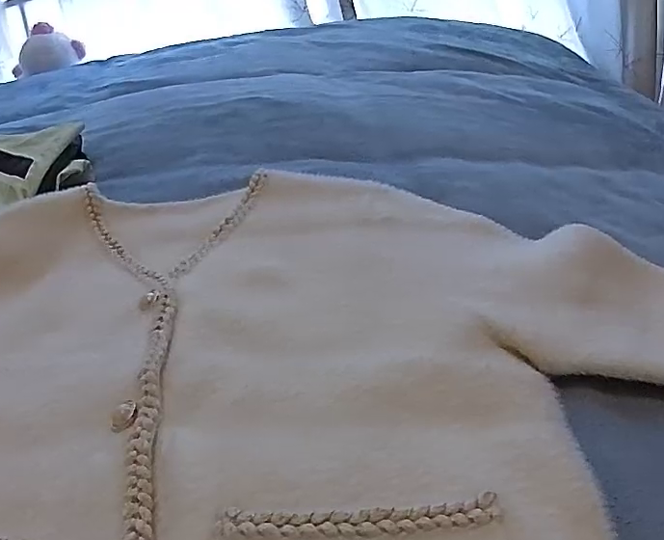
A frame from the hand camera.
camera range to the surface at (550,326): 40.3 cm.
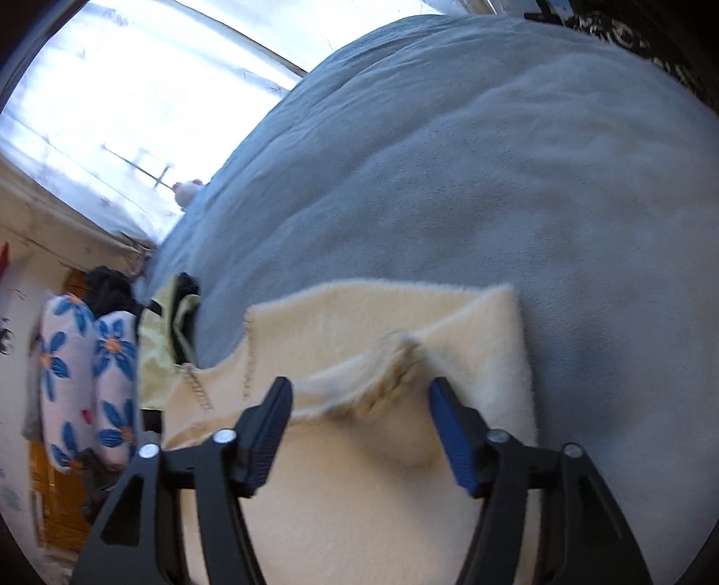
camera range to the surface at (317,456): 17.9 cm.
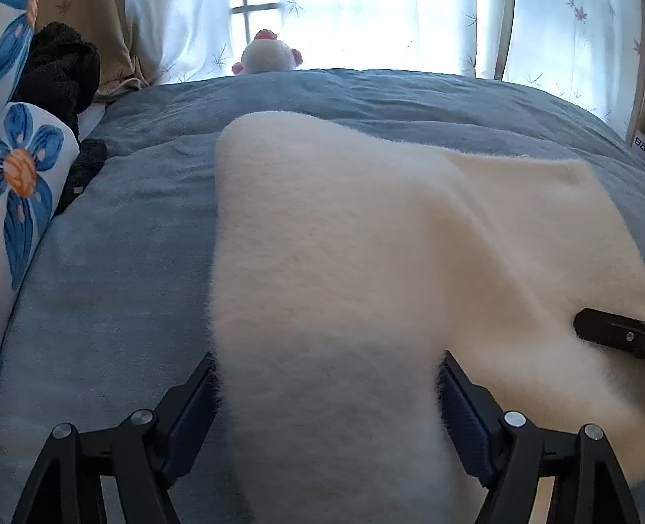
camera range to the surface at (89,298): 22.6 cm.
